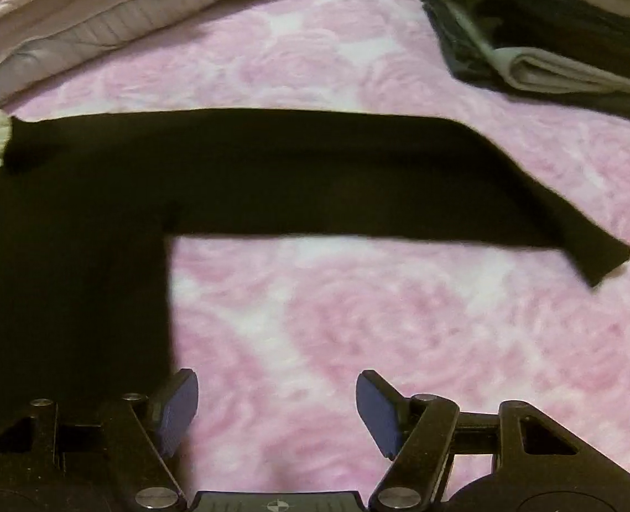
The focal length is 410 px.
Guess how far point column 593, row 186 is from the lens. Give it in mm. 308 millimeters from the camera.
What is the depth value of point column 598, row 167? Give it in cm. Its depth is about 32.1 centimeters.
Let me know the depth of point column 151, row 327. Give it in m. 0.246 meters, roughly.
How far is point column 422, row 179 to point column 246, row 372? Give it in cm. Just about 19.6 centimeters.
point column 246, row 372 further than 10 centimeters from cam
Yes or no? Yes
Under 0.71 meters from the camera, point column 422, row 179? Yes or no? Yes
